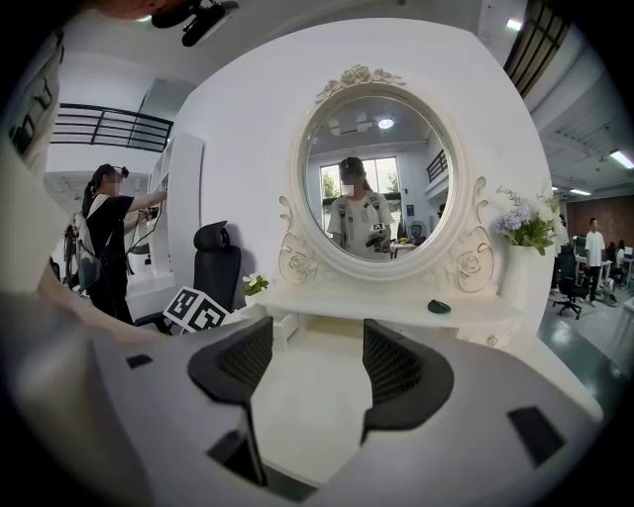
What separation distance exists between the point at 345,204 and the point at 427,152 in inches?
11.76

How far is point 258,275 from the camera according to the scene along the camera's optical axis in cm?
50.3

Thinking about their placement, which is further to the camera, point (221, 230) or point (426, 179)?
point (221, 230)

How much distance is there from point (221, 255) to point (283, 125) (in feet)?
2.273

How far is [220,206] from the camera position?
0.809m

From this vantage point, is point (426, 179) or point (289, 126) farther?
point (289, 126)

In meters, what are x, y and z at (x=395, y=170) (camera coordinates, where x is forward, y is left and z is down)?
(0.379, -0.228, -0.228)

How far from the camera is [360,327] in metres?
0.393

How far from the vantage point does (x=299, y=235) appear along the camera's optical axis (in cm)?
47.8

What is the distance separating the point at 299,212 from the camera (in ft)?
1.516

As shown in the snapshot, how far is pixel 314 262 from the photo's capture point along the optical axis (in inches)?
18.56

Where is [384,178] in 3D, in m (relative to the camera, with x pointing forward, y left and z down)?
(0.395, -0.197, -0.206)

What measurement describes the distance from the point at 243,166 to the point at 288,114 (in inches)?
13.81

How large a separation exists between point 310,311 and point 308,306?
2.3cm

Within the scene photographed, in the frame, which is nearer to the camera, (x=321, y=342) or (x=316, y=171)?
(x=321, y=342)

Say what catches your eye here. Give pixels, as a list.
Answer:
- flower vase (521, 251)

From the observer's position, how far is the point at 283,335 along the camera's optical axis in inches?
12.37

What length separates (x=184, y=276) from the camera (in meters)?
0.837
